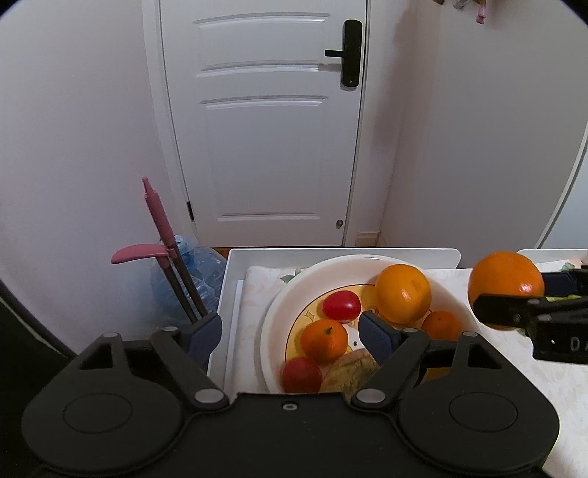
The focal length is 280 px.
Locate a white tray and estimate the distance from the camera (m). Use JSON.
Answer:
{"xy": [235, 279], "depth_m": 0.266}

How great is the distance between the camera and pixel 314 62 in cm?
81.8

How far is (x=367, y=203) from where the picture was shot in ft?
4.126

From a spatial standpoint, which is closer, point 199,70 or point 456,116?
point 456,116

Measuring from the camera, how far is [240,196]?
121.7 centimetres

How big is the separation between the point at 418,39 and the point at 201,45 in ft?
2.611

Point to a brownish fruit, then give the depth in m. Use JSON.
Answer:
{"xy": [349, 371], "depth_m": 0.157}

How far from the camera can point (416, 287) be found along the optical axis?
0.229 metres

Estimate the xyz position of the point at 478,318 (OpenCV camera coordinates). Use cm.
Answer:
(11.9, 4.0, 14.1)

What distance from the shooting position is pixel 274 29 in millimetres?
727

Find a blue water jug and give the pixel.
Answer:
(207, 274)

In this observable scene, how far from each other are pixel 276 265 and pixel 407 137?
3.156ft

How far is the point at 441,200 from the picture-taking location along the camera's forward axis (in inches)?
30.37

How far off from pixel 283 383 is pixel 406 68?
1117 millimetres

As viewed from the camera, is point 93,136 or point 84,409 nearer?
point 84,409

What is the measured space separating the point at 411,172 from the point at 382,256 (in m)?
0.858

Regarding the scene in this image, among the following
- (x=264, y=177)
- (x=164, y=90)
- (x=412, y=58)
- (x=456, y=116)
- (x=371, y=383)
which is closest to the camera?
(x=371, y=383)

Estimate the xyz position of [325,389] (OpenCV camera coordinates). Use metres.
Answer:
(0.022, 0.084, 0.157)

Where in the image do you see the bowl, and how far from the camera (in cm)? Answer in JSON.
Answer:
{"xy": [287, 294], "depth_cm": 24.2}

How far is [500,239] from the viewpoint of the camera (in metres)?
0.501

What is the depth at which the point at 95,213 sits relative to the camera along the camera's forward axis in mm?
611

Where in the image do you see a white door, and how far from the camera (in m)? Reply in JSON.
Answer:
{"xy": [265, 129], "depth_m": 1.003}
